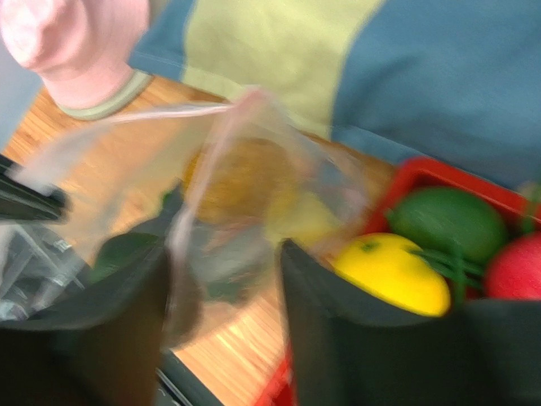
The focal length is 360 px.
<question>What is the separation between the fingertips and the round fruit located at (377, 264) (inches)? Format: JSON</question>
<answer>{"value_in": 5.7}</answer>
